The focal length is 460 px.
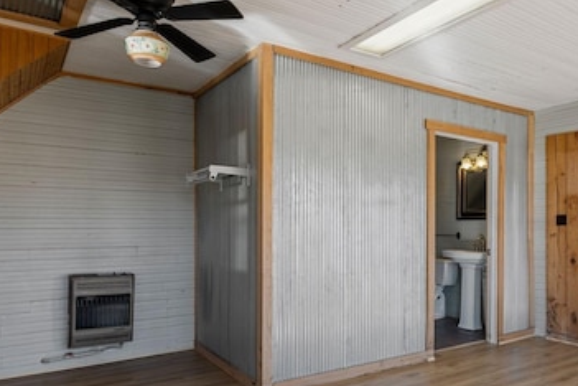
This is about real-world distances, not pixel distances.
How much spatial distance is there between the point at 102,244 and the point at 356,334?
2.72 meters

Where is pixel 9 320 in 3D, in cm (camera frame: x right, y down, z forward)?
(-242, 116, 457)

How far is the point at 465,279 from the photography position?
5.45 meters

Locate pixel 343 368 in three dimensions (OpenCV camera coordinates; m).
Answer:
(0.48, 1.53, 3.88)

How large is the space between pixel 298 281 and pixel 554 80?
312cm

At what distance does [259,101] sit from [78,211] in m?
2.29

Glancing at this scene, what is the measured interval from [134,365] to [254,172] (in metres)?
2.38

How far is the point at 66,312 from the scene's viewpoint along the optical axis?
4.76 metres

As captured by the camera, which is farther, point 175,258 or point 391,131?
point 175,258

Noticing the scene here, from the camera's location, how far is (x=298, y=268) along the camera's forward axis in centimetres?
379

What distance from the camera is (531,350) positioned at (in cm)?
445

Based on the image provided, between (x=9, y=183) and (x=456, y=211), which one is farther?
(x=456, y=211)

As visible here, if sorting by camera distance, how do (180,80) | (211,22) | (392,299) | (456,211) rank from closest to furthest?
(211,22) → (392,299) → (180,80) → (456,211)

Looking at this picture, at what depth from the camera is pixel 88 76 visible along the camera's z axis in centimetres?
505

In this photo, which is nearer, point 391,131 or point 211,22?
point 211,22

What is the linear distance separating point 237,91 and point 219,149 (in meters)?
0.66

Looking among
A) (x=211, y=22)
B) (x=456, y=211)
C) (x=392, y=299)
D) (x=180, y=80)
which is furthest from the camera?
(x=456, y=211)

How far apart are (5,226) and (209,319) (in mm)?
1949

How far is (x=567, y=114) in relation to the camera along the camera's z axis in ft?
16.2

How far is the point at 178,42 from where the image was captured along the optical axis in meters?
3.21

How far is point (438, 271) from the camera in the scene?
5807 millimetres

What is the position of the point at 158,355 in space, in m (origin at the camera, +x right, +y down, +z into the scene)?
(-1.31, 1.72, 5.04)

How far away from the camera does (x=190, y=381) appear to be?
4119 mm
